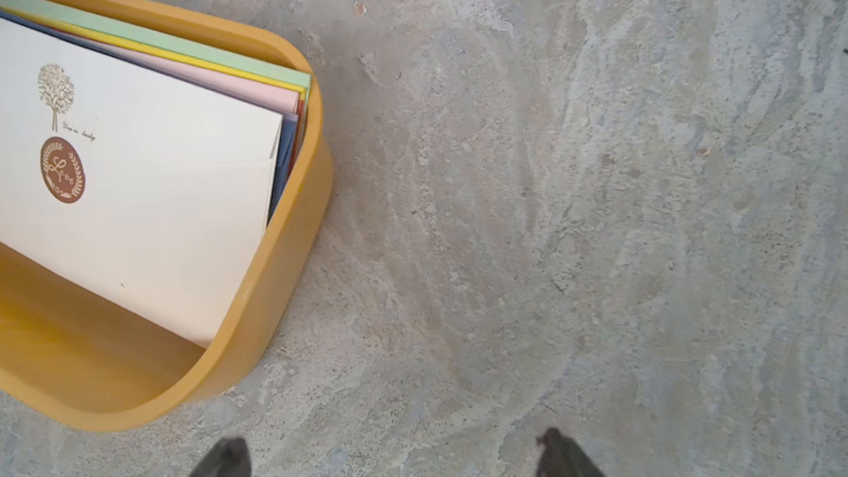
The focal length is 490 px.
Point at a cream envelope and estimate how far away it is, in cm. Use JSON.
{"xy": [104, 164], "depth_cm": 22.4}
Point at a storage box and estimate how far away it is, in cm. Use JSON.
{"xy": [32, 333], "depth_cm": 24.1}
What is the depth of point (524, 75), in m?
0.27
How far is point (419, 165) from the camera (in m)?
0.26
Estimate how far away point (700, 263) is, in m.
0.22
